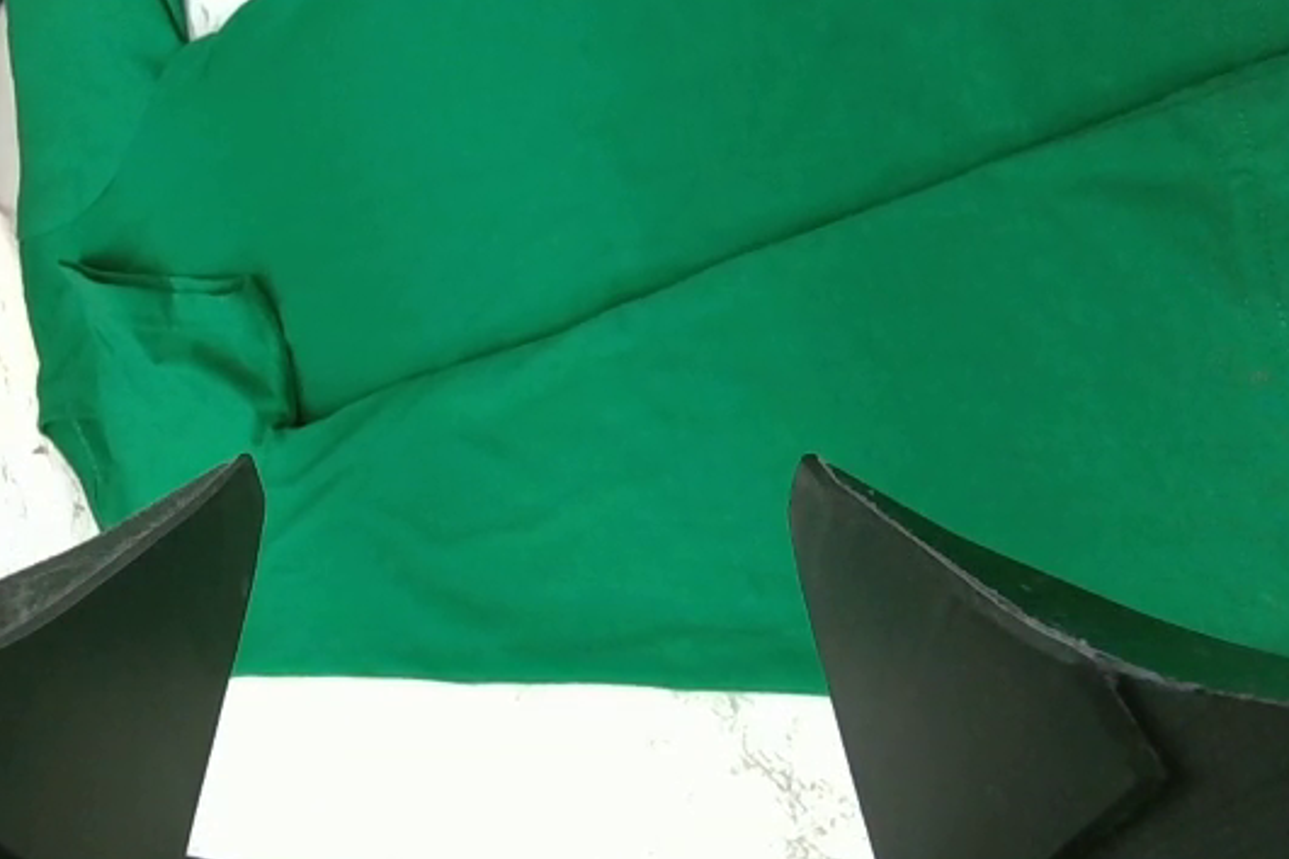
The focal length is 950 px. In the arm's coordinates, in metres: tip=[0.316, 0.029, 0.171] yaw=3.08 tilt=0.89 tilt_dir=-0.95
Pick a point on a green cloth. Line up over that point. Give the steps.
Green cloth: pixel (751, 120)
Spot straight below the gripper: (860, 331)
Gap right in the image: about -0.036 m
Gap up in the image: about 0.059 m
Image right, in the arm's axes = (cos(yaw), sin(yaw)) = (cos(3.08), sin(3.08)) = (-0.998, 0.062)
Image up, in the arm's axes = (-sin(yaw), cos(yaw)) = (-0.062, -0.998)
Move = gap right * image right + gap up * image up = -0.036 * (-0.998, 0.062) + 0.059 * (-0.062, -0.998) = (0.032, -0.061) m
Goal = tip + move = (0.316, 0.029) + (0.032, -0.061) = (0.348, -0.032) m
Distance to move = sqrt(0.032^2 + (-0.061)^2) = 0.069 m
Lined up to begin with (within 0.02 m)? 0.069 >= 0.02, so no
